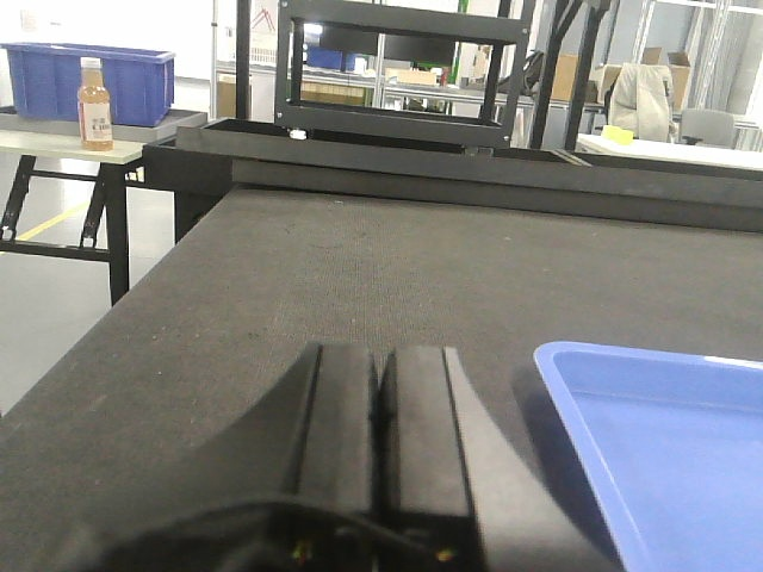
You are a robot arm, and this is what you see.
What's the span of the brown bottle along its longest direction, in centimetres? 18.2 cm
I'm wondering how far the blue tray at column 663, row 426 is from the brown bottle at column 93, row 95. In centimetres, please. 116.6 cm
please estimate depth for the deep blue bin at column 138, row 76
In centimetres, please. 131.4 cm
